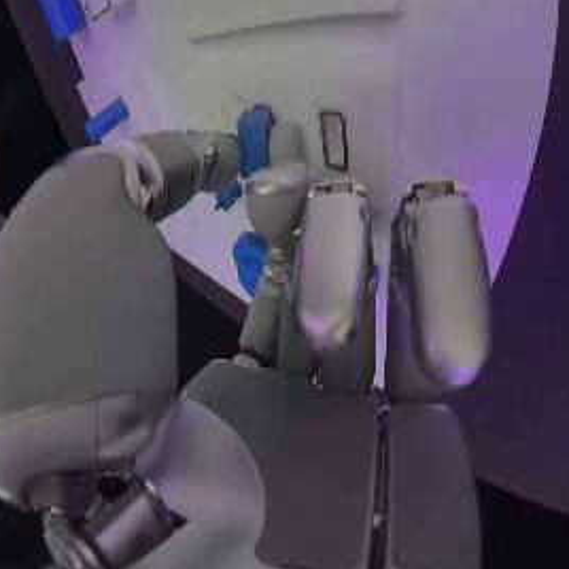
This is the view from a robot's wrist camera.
estimated depth of the spot at (417, 156): 106mm
more remote of the spot at (69, 24) and the spot at (404, 69): the spot at (69, 24)
direct distance the spot at (107, 83)–the spot at (404, 69): 246mm
depth at the spot at (432, 102): 89mm
the spot at (107, 83) camera depth: 198mm
